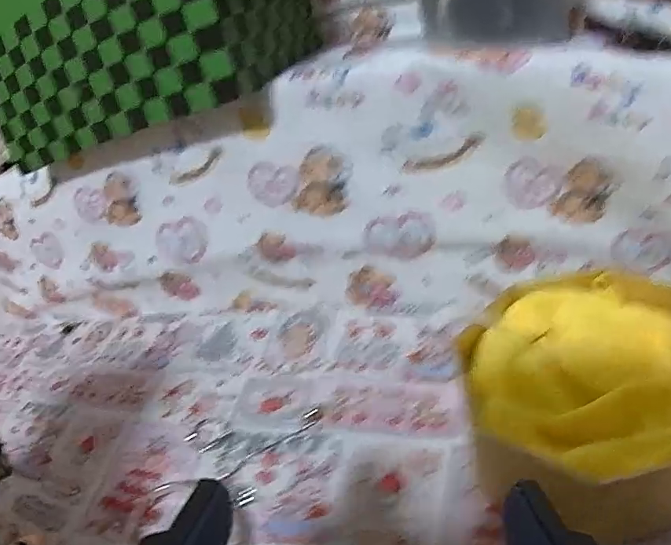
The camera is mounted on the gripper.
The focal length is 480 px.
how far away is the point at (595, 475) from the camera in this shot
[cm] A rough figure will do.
About 13 cm from the camera.
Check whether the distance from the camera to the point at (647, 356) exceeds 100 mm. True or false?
True
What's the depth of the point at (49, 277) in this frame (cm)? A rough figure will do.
Maybe 34 cm.
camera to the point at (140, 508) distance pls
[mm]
Roughly 198 mm from the viewpoint.
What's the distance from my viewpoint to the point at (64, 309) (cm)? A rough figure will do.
It's roughly 36 cm from the lens.
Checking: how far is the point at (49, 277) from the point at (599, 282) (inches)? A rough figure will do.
Roughly 15 in.
